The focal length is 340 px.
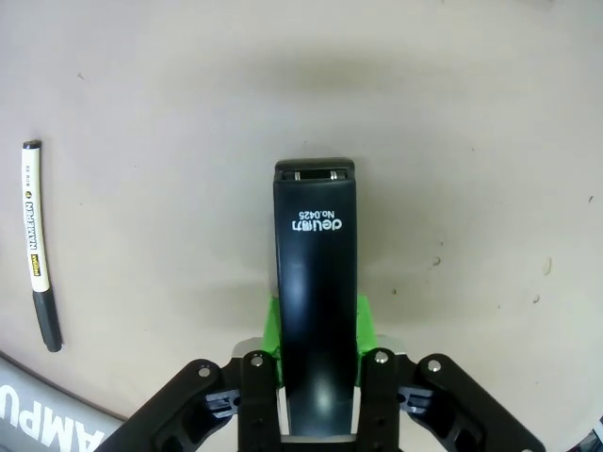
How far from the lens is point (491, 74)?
12.7 centimetres

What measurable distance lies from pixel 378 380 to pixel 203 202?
10.6cm

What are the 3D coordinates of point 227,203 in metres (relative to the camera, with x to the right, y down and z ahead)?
(-0.034, -0.013, 0.151)

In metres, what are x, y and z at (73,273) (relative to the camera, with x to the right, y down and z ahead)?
(-0.134, 0.024, 0.166)

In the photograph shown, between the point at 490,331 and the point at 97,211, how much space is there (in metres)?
0.232

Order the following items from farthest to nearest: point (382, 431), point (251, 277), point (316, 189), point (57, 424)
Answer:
point (57, 424) > point (251, 277) > point (316, 189) > point (382, 431)

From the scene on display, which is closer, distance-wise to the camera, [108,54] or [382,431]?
[382,431]

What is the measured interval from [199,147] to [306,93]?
0.052 metres

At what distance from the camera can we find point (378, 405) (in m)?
0.084

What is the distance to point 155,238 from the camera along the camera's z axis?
157mm

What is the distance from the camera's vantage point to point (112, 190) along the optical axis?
0.487ft

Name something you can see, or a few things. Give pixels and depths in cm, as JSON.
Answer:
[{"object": "black stapler", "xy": [317, 255], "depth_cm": 11.2}, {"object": "black-and-white marker pen", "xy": [38, 282], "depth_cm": 15.8}]

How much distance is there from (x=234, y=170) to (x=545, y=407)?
310 millimetres

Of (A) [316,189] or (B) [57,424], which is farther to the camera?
(B) [57,424]

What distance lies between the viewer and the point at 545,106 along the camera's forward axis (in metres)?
0.130

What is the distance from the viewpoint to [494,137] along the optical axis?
137 mm

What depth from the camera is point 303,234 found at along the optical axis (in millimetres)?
111

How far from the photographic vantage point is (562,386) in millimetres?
203
